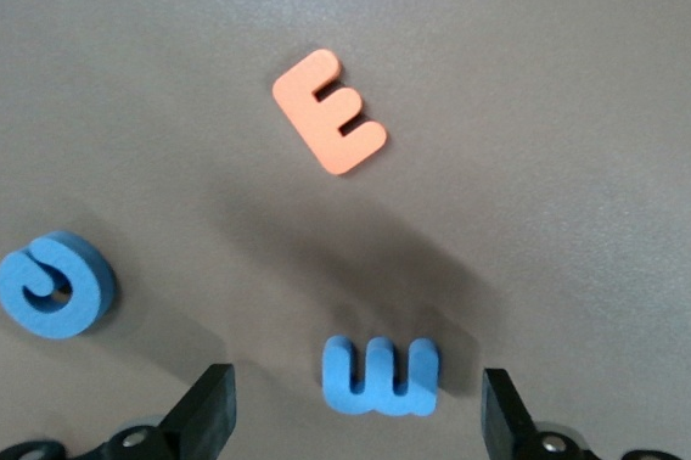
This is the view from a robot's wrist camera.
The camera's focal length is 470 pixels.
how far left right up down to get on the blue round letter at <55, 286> left by 9.3 cm, up by 4.2 cm
